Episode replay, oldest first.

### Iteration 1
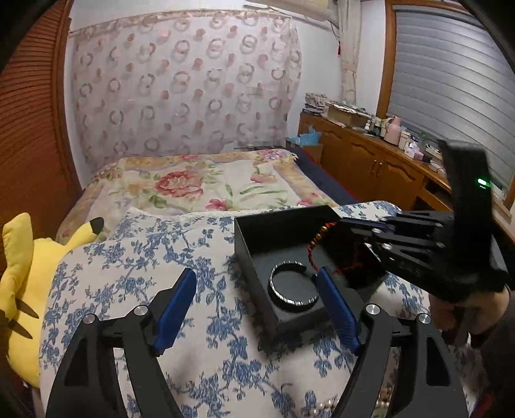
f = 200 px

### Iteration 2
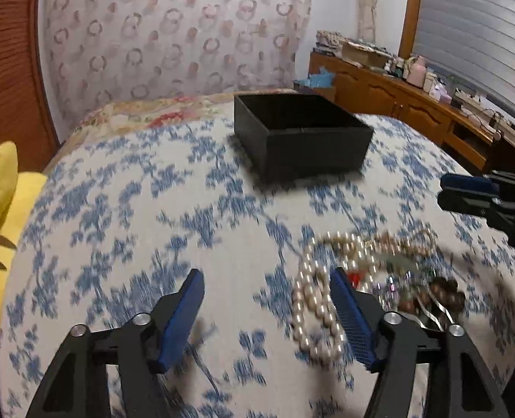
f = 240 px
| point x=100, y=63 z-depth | 132 cm |
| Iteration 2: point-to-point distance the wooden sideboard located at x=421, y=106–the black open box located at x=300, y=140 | 142 cm |
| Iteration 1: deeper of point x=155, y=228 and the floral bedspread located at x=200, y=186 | the floral bedspread located at x=200, y=186 |
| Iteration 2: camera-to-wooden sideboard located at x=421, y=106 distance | 108 cm |
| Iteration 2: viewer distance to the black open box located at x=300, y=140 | 21 cm |
